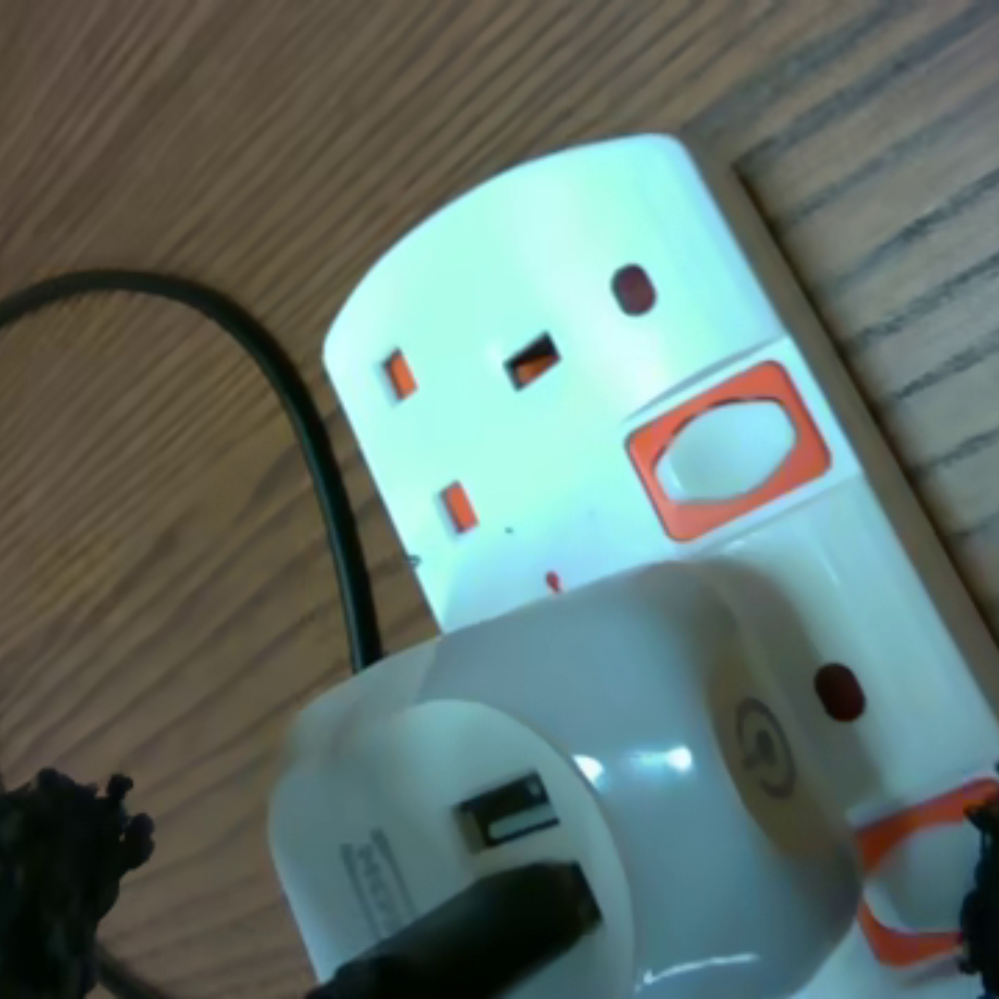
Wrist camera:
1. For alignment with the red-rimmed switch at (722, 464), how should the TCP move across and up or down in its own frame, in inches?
Right 0.8 inches; up 1.1 inches.
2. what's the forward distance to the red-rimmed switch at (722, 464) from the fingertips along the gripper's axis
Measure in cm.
About 3.2 centimetres.
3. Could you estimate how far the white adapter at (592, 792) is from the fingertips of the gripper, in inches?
About 0.6 inches.
